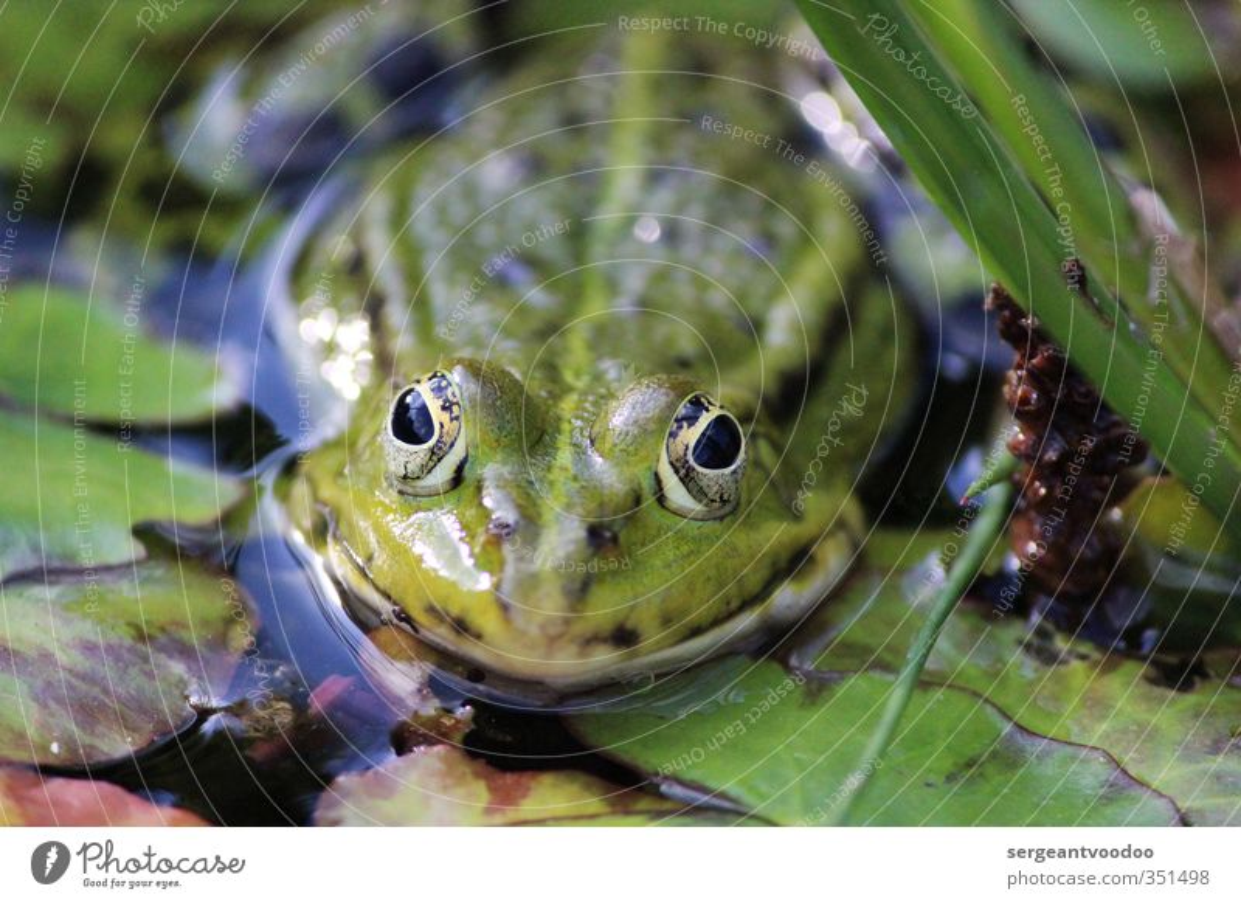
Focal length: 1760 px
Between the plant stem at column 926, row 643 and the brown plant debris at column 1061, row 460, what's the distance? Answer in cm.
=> 1.5 centimeters
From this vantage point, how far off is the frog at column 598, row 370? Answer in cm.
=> 11.6 centimeters
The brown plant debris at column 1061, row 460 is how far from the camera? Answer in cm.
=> 11.0 centimeters
